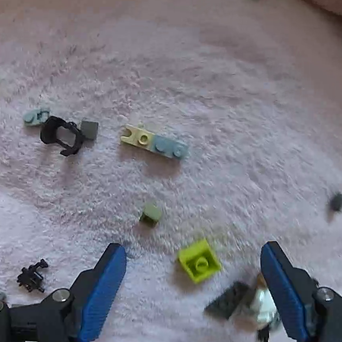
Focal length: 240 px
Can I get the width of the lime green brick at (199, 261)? 0.7 inches or so.
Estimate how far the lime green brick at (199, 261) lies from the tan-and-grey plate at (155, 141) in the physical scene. It's about 2.4 inches.
